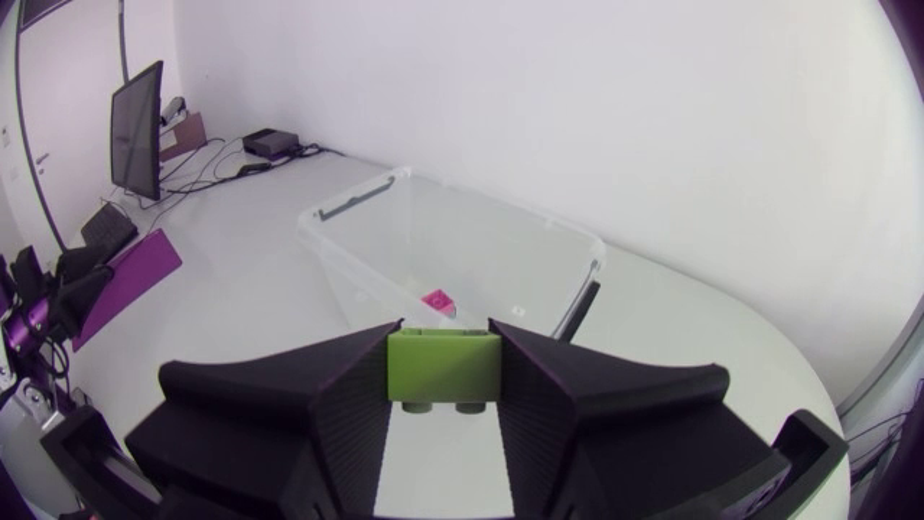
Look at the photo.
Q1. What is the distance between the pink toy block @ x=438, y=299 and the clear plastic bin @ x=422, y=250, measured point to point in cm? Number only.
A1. 9.0

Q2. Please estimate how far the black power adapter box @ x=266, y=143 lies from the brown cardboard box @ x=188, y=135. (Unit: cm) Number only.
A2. 135.5

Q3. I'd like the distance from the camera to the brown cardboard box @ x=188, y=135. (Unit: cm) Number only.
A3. 156.2

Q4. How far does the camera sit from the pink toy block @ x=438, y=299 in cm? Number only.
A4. 42.0

